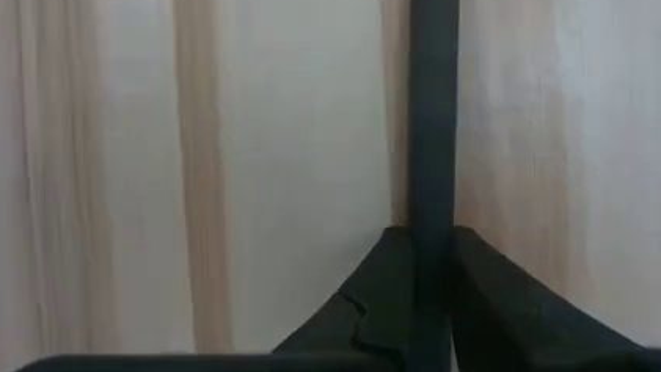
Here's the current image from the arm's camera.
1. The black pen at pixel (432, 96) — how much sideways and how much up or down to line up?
Right: 0.000 m / up: 0.034 m.
